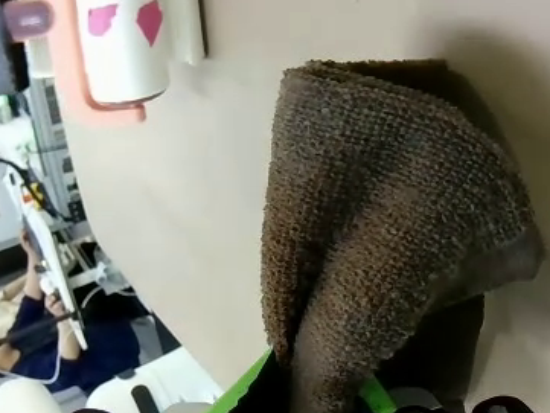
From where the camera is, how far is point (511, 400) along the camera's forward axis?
0.332 feet

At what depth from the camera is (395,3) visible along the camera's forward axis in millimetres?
187

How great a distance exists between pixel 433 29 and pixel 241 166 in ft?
0.566

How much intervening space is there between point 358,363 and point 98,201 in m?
0.641

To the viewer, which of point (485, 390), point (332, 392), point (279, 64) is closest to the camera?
point (332, 392)

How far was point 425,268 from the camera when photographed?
109 mm

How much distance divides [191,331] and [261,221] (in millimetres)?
244

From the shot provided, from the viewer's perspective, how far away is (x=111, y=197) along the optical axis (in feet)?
2.067

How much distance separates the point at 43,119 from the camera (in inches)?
73.49

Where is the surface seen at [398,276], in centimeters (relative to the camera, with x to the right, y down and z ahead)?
(2.4, 1.4, 10.8)

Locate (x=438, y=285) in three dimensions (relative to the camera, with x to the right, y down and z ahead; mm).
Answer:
(34, 16, 111)

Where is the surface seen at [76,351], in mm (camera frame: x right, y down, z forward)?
(-892, 652, 2347)

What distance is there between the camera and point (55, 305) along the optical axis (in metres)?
2.356

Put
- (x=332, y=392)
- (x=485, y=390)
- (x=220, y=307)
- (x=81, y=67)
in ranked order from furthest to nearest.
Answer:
(x=220, y=307) > (x=81, y=67) > (x=485, y=390) > (x=332, y=392)

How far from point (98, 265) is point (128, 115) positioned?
2100mm

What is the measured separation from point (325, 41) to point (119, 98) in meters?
0.125

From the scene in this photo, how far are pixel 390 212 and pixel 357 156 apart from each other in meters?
0.014

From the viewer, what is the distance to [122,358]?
2538 millimetres

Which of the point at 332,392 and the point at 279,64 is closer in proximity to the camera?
the point at 332,392

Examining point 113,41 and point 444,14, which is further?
point 113,41

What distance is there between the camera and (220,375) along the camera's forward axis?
50.8cm

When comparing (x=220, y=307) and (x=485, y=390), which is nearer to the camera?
(x=485, y=390)

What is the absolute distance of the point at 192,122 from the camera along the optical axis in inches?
14.47
